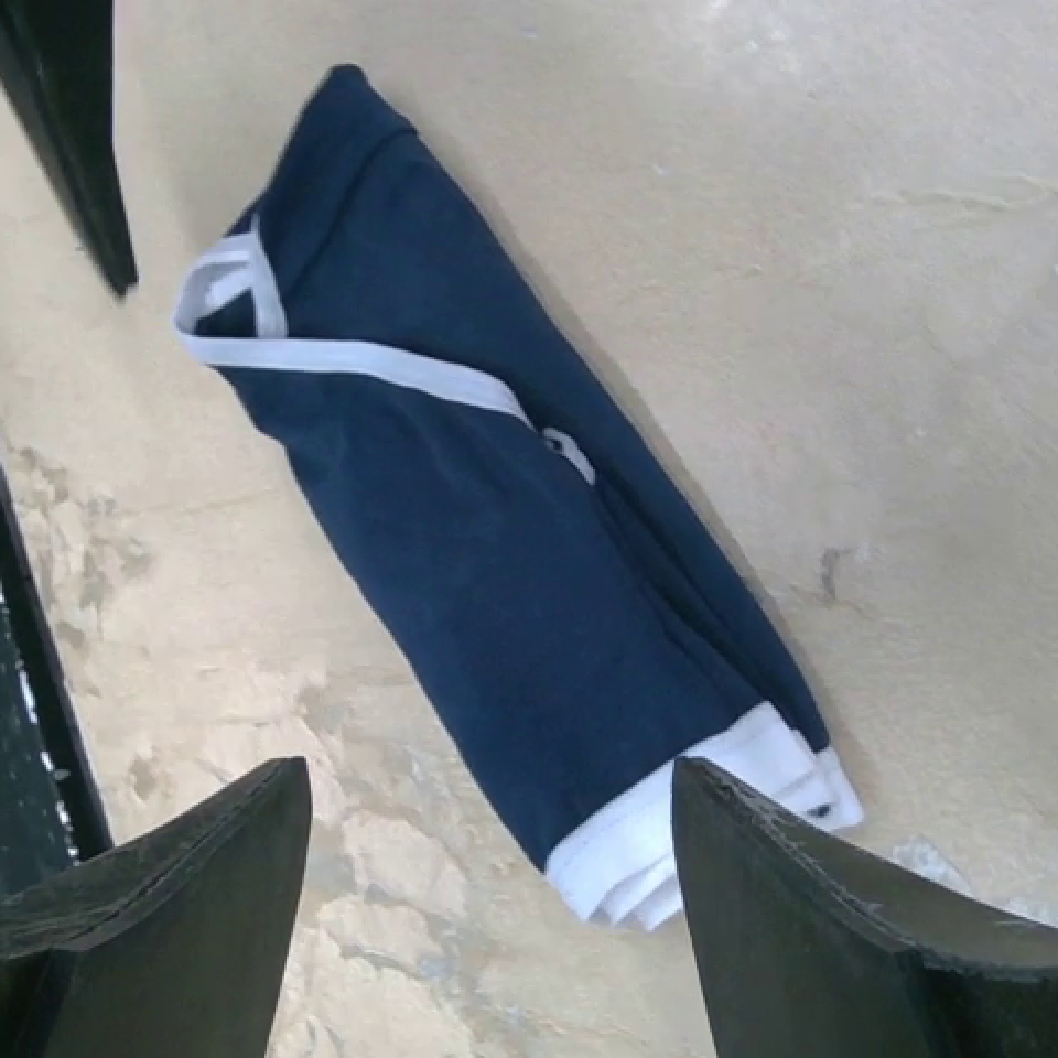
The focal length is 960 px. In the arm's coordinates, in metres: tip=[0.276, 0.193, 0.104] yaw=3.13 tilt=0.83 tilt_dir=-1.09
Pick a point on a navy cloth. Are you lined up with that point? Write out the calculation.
Navy cloth: pixel (554, 589)
Where the gripper would land if it went straight down: (646, 688)
Offset right in the picture ≈ -0.021 m
Offset up in the picture ≈ 0.022 m
Picture right, in the arm's axes = (cos(yaw), sin(yaw)) = (cos(3.13), sin(3.13)) = (-1.000, 0.012)
Picture up, in the arm's axes = (-sin(yaw), cos(yaw)) = (-0.012, -1.000)
Move = offset right × picture right + offset up × picture up = -0.021 × (-1.000, 0.012) + 0.022 × (-0.012, -1.000) = (0.021, -0.022) m
Target = tip + move = (0.276, 0.193) + (0.021, -0.022) = (0.297, 0.171) m
Distance to move = √(0.021² + (-0.022)²) = 0.030 m
Lined up (within 0.02 m)? 0.030 ≥ 0.02, so no
